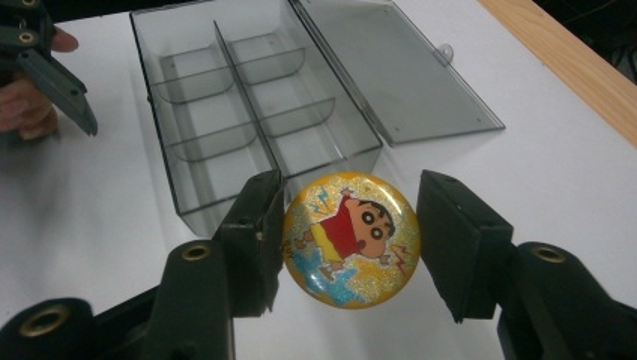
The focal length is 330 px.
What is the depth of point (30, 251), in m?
0.199
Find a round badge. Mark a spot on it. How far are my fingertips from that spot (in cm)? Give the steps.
Where the fingertips would meet: at (343, 198), depth ≈ 11.2 cm
Round badge: at (350, 224), depth ≈ 8.8 cm
Forward = object depth - fingertip depth = 8.8 - 11.2 = -2.4 cm
Right of the fingertips ≈ 0.0 cm
Down from the fingertips ≈ 0.6 cm
Distance = √(forward² + right² + down²) = √((-2.4)² + 0.0² + 0.6²) = 2.5 cm
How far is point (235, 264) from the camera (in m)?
0.070
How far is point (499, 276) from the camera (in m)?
0.068
